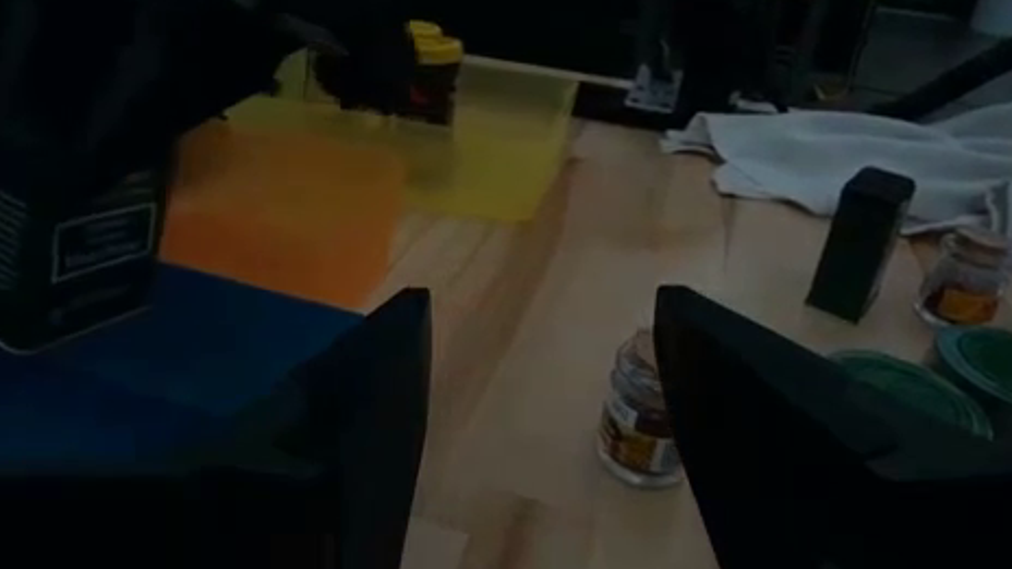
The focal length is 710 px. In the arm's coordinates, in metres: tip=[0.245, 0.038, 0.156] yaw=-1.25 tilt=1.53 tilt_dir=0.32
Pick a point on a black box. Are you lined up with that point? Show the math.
Black box: at (62, 216)
Going straight down, the gripper lands: below the picture
Gap right in the picture ~ -0.144 m
Gap up in the picture ~ 0.114 m
Picture right, in the arm's axes = (cos(yaw), sin(yaw)) = (cos(-1.25), sin(-1.25)) = (0.315, -0.949)
Picture up, in the arm's axes = (-sin(yaw), cos(yaw)) = (0.949, 0.315)
Move = gap right * picture right + gap up * picture up = -0.144 * (0.315, -0.949) + 0.114 * (0.949, 0.315) = (0.063, 0.173) m
Target = tip + move = (0.245, 0.038) + (0.063, 0.173) = (0.308, 0.211) m
Distance to move = sqrt(0.063**2 + 0.173**2) = 0.184 m
Lined up (within 0.02 m)? 0.184 >= 0.02, so no
